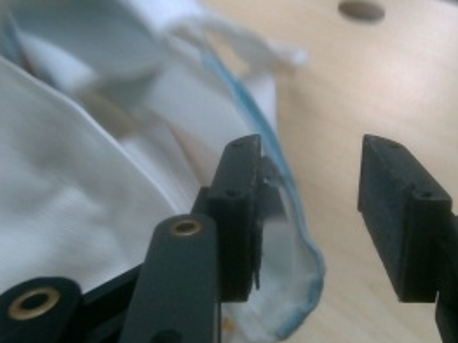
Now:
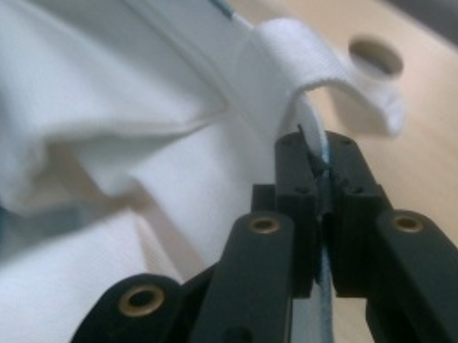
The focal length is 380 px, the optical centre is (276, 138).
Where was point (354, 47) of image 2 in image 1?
[342, 7]
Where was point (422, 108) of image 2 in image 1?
[408, 39]
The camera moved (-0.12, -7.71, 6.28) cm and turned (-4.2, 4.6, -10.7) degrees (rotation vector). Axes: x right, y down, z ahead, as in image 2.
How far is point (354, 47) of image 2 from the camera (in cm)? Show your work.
Same point in image 1: (342, 7)
Lens distortion: small
With the camera's turn undone = (342, 7) rotated by (4.2, -4.6, 10.7) degrees = (338, -11)
Disparity in y = -11 - 47 = -58 px
Pixels from centre = -11 - 138 = -149 px
Depth = (focal length × move down - pixels from centre × move ahead) / disparity = (380 × (-7.71) - (-149) × 6.28) / (-58) = (-2929.8 - (-935.72)) / (-58) = -1994.08 / (-58) = 34.4 cm
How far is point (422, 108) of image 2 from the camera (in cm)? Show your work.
Same point in image 1: (408, 39)
Lens distortion: small
With the camera's turn undone = (408, 39) rotated by (4.2, -4.6, 10.7) degrees = (395, 35)
Disparity in y = 35 - 108 = -73 px
Pixels from centre = 35 - 138 = -103 px
Depth = (focal length × move down - pixels from centre × move ahead) / disparity = (380 × (-7.71) - (-103) × 6.28) / (-73) = (-2929.8 - (-646.84)) / (-73) = -2282.96 / (-73) = 31.3 cm
